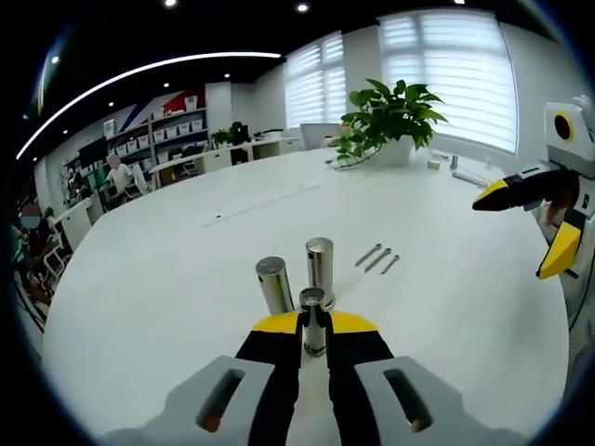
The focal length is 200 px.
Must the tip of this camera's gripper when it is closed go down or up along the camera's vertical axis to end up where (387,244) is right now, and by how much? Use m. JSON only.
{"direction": "up", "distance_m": 0.034}

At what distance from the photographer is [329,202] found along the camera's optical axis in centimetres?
38.3

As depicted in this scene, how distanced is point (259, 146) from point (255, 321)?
12.932 ft

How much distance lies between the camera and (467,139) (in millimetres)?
1544

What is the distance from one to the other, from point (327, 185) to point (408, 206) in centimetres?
21.1

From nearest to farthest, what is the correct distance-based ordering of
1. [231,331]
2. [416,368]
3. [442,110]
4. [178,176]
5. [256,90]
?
[416,368] < [231,331] < [442,110] < [178,176] < [256,90]

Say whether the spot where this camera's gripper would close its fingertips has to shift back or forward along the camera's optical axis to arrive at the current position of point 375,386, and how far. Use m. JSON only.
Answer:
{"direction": "back", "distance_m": 0.073}

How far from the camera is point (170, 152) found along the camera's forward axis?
151.11 inches

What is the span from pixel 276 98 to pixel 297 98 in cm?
92.7

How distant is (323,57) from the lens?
2748mm

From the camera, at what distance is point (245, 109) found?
494.5cm

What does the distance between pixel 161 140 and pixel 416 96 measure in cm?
533.2

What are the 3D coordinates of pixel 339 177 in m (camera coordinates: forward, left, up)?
(0.556, -0.090, 0.142)

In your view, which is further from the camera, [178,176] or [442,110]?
[178,176]

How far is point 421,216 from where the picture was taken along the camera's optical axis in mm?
309

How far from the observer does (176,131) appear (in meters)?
3.744

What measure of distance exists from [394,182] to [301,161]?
46.3cm

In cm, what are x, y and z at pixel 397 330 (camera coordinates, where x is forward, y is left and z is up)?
(13.4, -7.3, -8.6)

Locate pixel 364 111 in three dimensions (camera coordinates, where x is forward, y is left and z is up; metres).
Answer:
(0.712, -0.238, 0.489)

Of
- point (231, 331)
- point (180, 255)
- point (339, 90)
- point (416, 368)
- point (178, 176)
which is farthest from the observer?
point (178, 176)

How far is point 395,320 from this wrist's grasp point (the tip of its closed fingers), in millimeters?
79

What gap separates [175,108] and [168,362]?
5857 millimetres

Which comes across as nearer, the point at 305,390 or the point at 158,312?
the point at 305,390

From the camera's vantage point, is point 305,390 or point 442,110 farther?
point 442,110

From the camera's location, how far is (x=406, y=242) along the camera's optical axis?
243 millimetres

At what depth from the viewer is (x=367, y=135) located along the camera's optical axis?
0.647 metres

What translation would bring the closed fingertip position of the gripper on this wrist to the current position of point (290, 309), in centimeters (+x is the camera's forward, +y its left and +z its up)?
(2.3, 1.7, -0.5)
